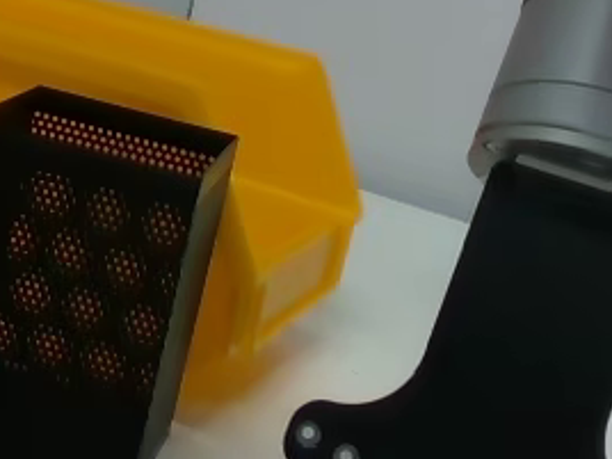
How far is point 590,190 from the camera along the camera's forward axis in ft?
0.95

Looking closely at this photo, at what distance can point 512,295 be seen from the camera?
11.50 inches

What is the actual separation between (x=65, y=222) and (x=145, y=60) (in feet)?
0.74

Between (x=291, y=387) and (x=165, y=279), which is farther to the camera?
(x=291, y=387)

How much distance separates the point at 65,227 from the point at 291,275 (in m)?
0.15

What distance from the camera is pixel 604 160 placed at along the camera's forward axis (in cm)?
28.4

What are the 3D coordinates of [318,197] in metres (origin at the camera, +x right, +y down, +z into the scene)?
(0.005, -0.014, 0.603)

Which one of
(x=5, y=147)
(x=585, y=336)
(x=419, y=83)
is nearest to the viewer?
(x=585, y=336)

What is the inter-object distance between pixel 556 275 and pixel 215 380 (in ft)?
0.78

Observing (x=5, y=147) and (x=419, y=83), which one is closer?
(x=5, y=147)

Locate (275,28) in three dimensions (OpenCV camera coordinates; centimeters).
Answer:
(-2.1, -13.9, 96.1)

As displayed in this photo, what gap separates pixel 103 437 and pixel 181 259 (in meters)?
0.06

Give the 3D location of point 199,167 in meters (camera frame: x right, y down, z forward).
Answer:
(-0.035, -0.021, 0.460)

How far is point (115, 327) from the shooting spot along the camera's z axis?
0.41 m

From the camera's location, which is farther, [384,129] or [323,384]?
[384,129]

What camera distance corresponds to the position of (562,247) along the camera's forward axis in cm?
29.1

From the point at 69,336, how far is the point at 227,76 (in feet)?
0.72

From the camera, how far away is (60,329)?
0.41 m

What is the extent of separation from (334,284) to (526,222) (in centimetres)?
30.2

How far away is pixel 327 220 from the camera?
0.58m

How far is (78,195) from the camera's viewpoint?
39.7cm

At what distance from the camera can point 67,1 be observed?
623 millimetres

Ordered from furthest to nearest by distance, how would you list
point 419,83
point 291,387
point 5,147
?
1. point 419,83
2. point 291,387
3. point 5,147
